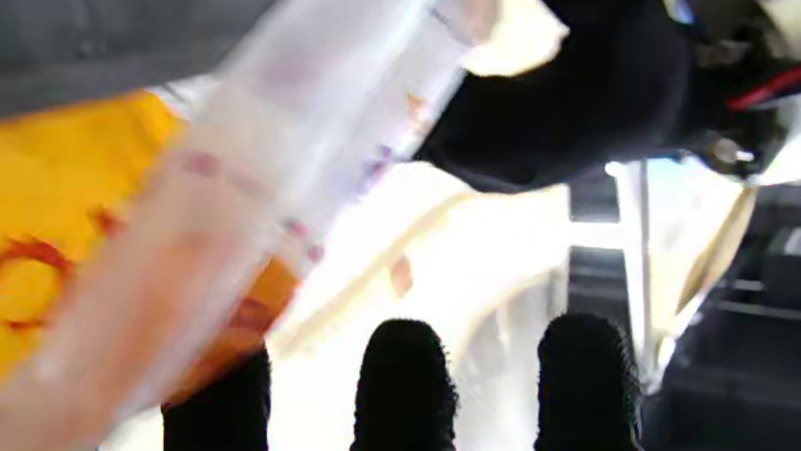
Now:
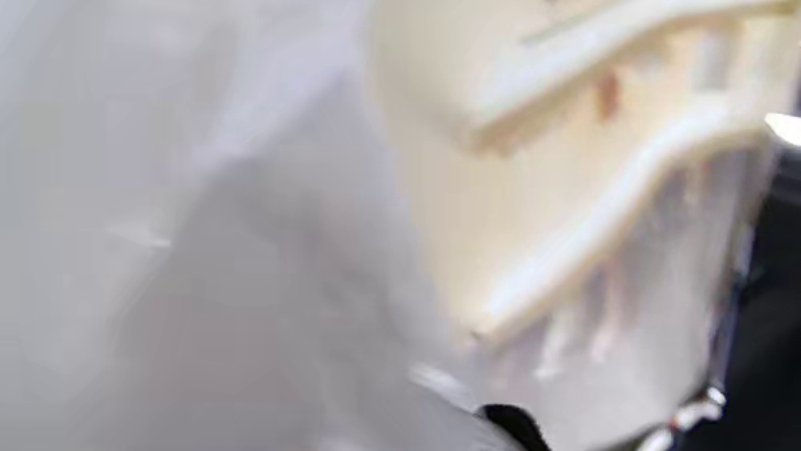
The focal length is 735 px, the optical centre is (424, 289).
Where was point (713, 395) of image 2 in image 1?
out of view
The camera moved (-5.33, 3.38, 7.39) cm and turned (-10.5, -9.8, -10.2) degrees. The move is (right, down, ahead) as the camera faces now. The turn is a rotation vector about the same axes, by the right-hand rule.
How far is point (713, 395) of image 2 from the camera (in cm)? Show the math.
In image 1: out of view, so can't triangulate
Depth by eye ≈ 132.1 cm
